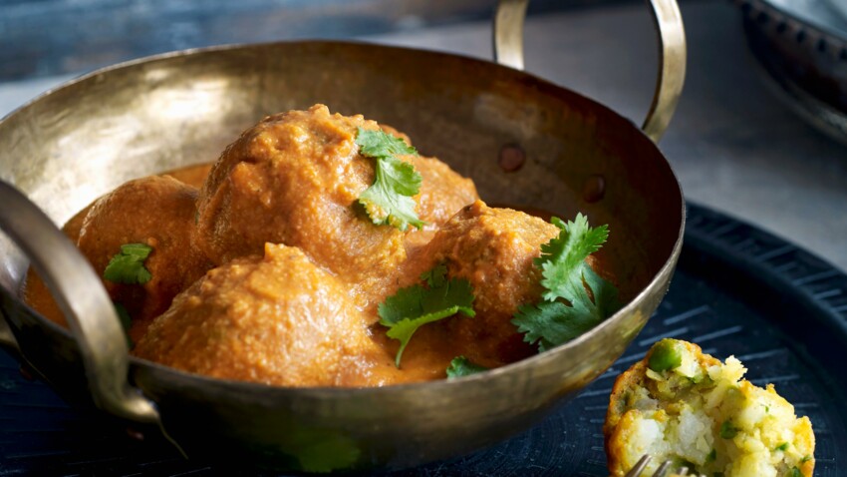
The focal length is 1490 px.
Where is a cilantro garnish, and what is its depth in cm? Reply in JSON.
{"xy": [568, 287], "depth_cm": 33.4}
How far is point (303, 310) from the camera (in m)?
0.315
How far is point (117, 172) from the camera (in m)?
0.432
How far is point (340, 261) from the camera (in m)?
0.334
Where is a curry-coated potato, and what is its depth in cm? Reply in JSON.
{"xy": [312, 197], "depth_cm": 32.8}
